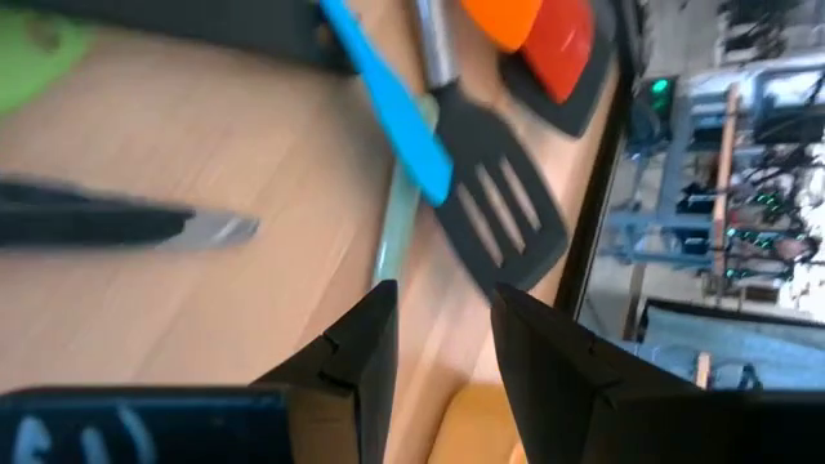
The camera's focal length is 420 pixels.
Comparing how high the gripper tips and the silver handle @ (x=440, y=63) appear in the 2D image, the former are lower.
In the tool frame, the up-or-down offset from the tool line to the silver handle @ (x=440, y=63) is 6.1 cm up.
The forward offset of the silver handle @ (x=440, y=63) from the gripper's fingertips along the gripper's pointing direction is 12.8 cm.
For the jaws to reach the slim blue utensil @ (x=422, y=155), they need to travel 0.6 cm left, 2.1 cm up and 9.3 cm forward.
